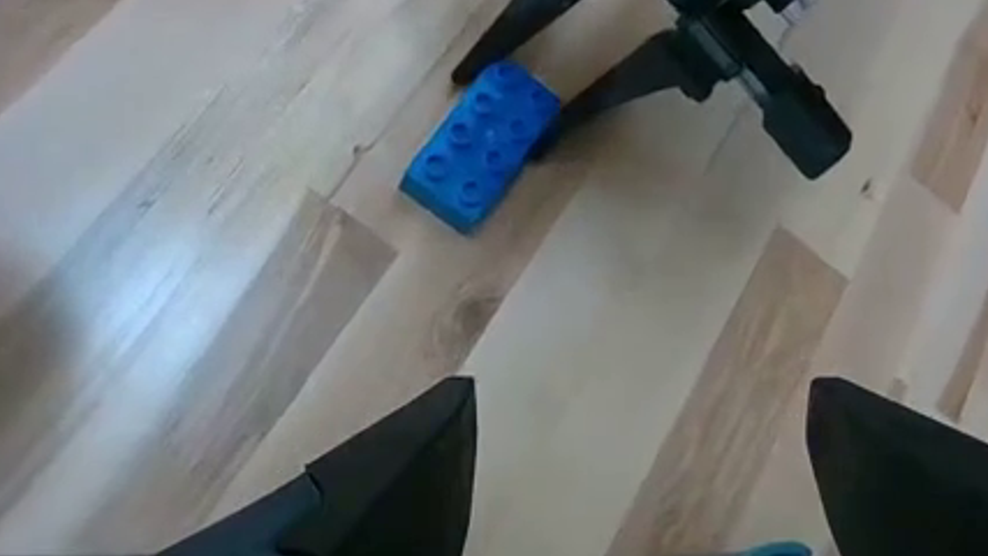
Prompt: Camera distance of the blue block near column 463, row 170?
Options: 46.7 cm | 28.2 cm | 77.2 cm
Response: 28.2 cm

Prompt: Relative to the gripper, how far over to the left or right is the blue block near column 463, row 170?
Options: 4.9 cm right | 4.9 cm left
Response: 4.9 cm left

